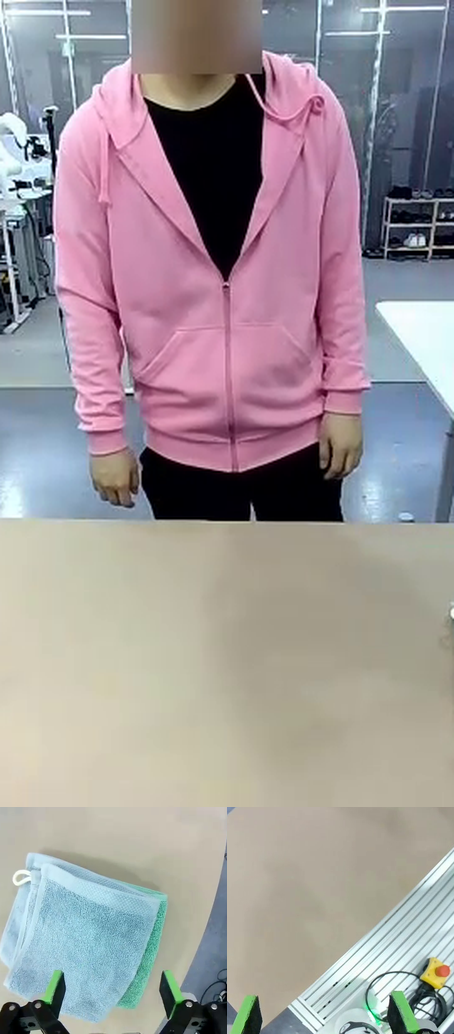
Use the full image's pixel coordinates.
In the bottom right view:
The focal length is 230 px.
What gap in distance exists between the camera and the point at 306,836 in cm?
64.4

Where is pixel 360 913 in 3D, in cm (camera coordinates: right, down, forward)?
(5.4, -2.0, 61.8)

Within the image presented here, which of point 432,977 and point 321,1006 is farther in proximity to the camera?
point 321,1006

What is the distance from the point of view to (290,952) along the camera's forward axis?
605 mm

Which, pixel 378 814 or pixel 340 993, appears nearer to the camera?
pixel 378 814

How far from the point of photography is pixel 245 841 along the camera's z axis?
0.64m

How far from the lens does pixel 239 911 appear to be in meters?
0.62

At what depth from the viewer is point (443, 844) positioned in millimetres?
643

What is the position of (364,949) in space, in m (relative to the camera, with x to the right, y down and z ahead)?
(0.078, 0.093, 0.742)

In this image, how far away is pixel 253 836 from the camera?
64.5 centimetres

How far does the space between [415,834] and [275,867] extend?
16.81 inches

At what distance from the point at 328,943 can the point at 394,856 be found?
1.014ft

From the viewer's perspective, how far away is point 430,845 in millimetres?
642

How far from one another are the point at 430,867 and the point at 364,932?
0.28 meters

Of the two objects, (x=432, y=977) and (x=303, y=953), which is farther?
(x=432, y=977)

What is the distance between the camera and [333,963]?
1.974ft

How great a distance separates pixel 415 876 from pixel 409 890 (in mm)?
49
